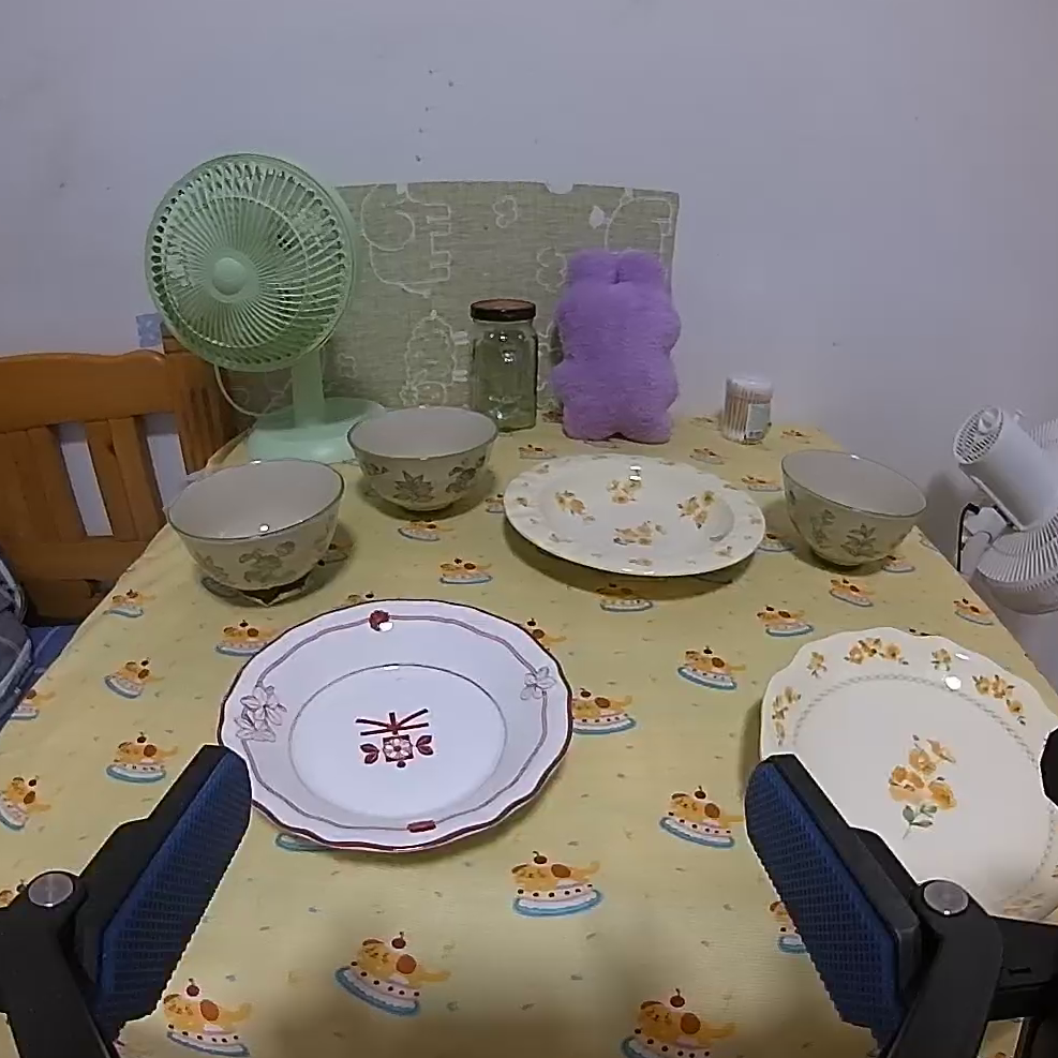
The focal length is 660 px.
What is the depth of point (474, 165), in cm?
65.0
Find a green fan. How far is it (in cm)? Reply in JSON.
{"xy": [249, 243], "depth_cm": 49.4}
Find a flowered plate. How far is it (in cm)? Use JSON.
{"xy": [391, 723], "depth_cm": 34.7}
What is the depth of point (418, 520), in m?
0.551
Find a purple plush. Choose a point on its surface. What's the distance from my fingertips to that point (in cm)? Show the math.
Where the fingertips would meet: at (496, 742), depth: about 13.1 cm
Purple plush: at (617, 322), depth: about 66.0 cm
Forward = object depth - fingertip depth = 66.0 - 13.1 = 52.9 cm
Right of the fingertips: about 12.8 cm
Down from the fingertips: about -29.9 cm
Total distance = sqrt(forward^2 + right^2 + down^2) = sqrt(52.9^2 + 12.8^2 + (-29.9)^2) = 62.1 cm
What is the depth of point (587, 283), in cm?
68.2
